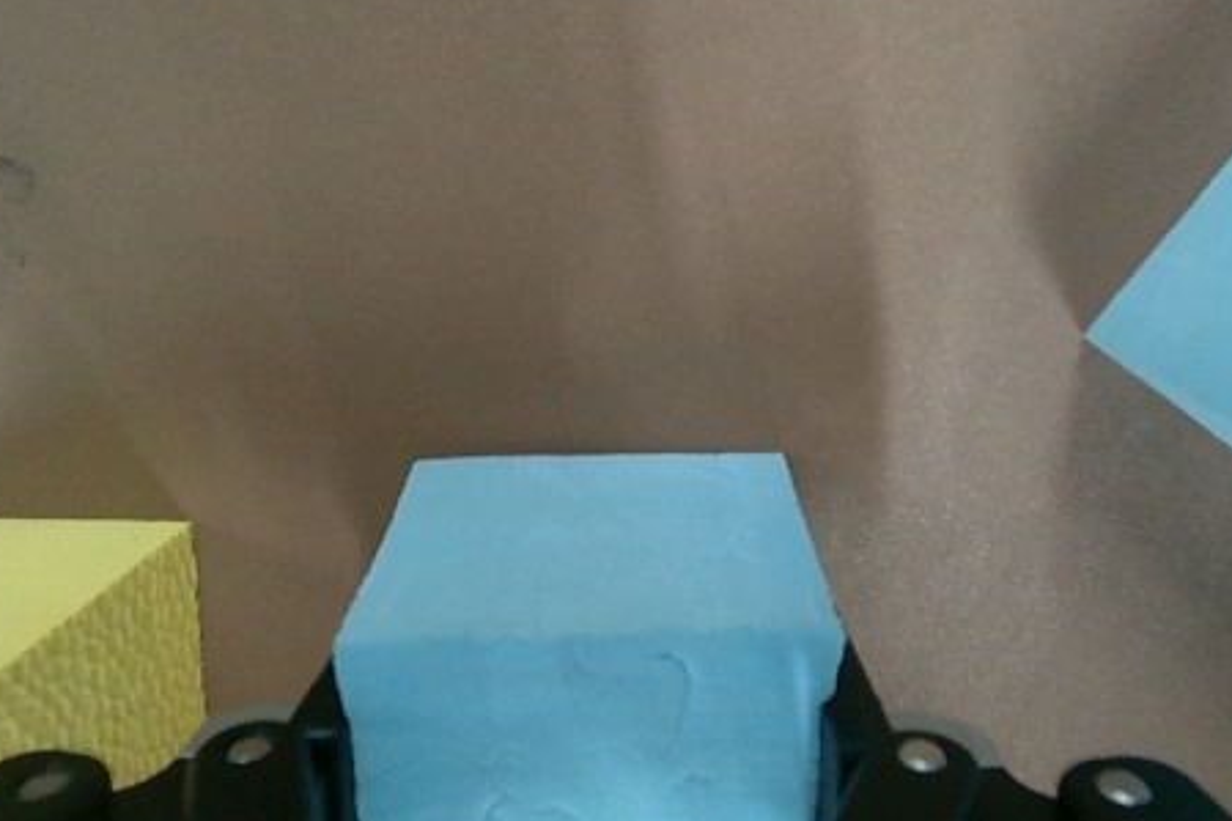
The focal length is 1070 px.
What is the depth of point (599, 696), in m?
0.124
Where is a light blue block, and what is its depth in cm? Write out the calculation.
Position in the image: (591, 646)
Opposite edges: (344, 696), (827, 696)
Size in pixels = 827 - 344 = 483 px
True size ≈ 5.7 cm
Depth = focal length * true size / size in pixels = 1070 * 5.7 / 483 = 12.6 cm
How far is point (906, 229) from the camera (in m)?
0.172
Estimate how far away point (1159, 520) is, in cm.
17.8
